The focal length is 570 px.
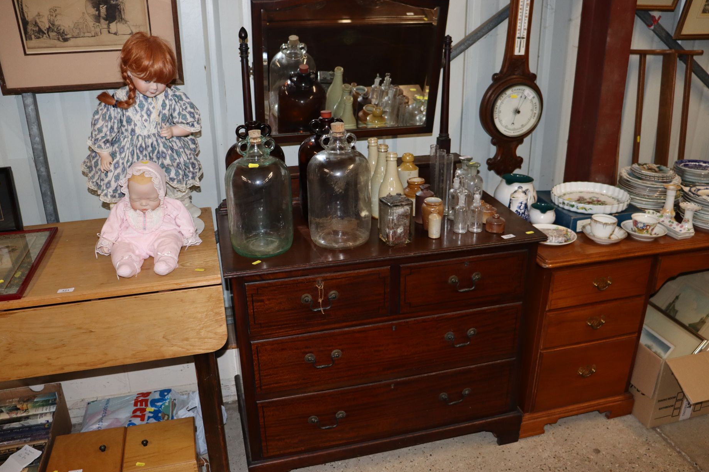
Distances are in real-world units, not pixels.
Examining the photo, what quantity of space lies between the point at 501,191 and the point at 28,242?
1.92 metres

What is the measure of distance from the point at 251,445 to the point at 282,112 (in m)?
1.33

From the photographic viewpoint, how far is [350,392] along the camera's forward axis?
2232 millimetres

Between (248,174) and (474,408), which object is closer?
(248,174)

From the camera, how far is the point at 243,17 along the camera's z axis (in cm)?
229

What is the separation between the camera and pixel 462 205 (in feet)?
7.09

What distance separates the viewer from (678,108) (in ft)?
9.77

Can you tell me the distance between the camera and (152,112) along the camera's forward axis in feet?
6.75

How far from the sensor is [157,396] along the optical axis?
2.63 metres

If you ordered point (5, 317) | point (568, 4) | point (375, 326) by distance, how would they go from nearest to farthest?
point (5, 317), point (375, 326), point (568, 4)

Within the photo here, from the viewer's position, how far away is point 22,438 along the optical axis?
2.29 m

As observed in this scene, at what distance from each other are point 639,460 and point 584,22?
1973mm

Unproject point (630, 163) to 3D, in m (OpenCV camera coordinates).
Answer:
(1.46, -0.39, 3.02)

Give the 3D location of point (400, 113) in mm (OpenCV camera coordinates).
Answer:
(204, -543, 2520)

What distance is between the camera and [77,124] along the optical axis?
2.31 m

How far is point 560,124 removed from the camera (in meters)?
2.82

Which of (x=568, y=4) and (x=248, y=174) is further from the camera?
(x=568, y=4)

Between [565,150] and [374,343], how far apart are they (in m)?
1.49

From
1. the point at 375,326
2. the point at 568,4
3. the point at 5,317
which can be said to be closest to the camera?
the point at 5,317

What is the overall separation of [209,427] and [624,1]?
2482 millimetres

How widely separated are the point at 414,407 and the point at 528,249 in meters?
0.80

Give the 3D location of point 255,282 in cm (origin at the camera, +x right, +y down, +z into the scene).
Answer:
(-34, 16, 194)

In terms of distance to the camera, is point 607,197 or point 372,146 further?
point 607,197
